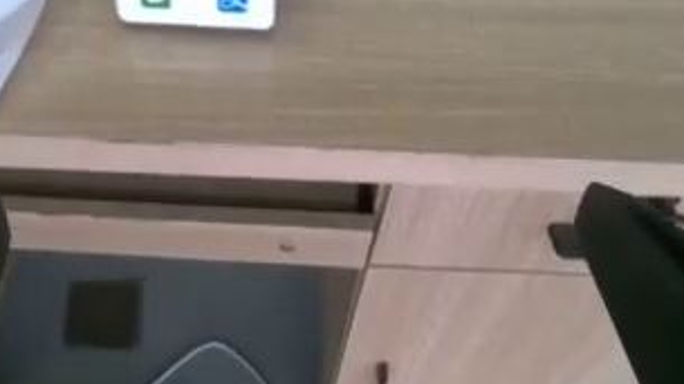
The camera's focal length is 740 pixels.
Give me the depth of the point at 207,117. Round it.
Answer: about 16 in
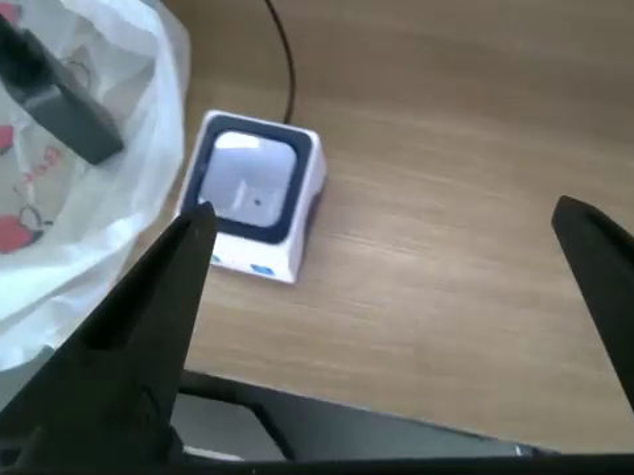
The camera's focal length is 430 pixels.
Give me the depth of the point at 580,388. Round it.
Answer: about 13 in
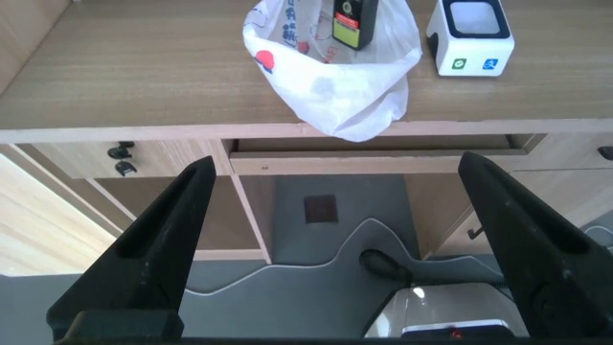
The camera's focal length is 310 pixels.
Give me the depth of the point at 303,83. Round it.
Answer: about 15 in
